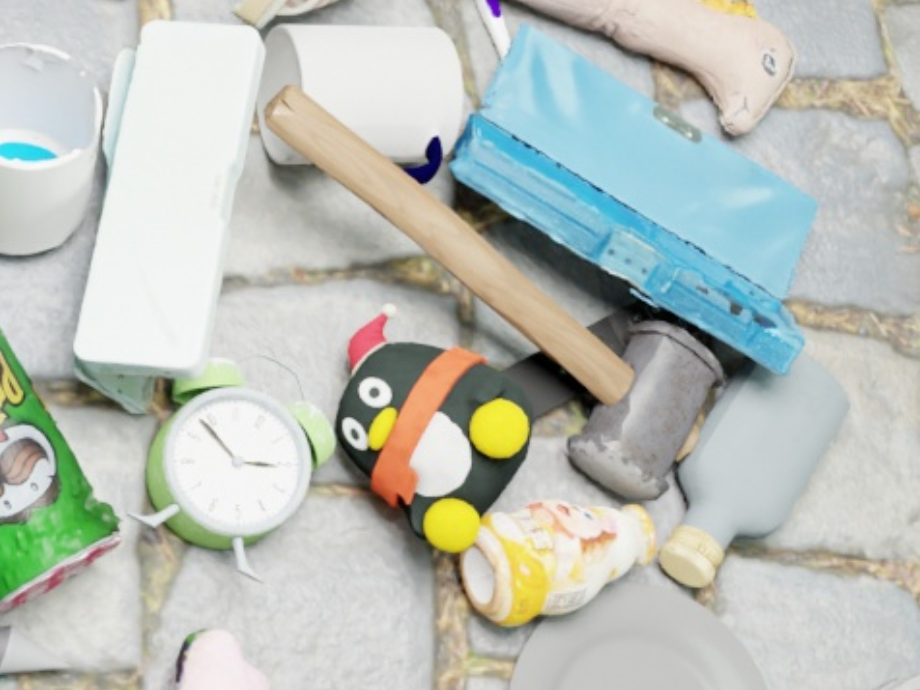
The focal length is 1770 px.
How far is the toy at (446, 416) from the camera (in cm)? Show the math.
Edges: (348, 348), (524, 459)
Real size: about 11.3 cm
Size in pixels = sqrt((524 - 348)^2 + (459 - 348)^2) = 208 px
Distance from the camera = focal length * real size / size in pixels = 1770 * 11.3 / 208 = 96.2 cm
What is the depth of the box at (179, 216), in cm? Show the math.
Edges: (204, 23), (127, 411)
Real size: about 21.0 cm
Size in pixels = sqrt((204 - 127)^2 + (411 - 23)^2) = 396 px
Distance from the camera = focal length * real size / size in pixels = 1770 * 21.0 / 396 = 93.9 cm
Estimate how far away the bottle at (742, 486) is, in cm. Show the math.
Edges: (812, 358), (679, 583)
Real size: about 15.8 cm
Size in pixels = sqrt((812 - 679)^2 + (583 - 358)^2) = 261 px
Distance from the camera = focal length * real size / size in pixels = 1770 * 15.8 / 261 = 107.1 cm
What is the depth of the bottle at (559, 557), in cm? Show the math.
Edges: (461, 580), (656, 534)
Real size: about 11.2 cm
Size in pixels = sqrt((656 - 461)^2 + (580 - 534)^2) = 200 px
Distance from the camera = focal length * real size / size in pixels = 1770 * 11.2 / 200 = 99.1 cm
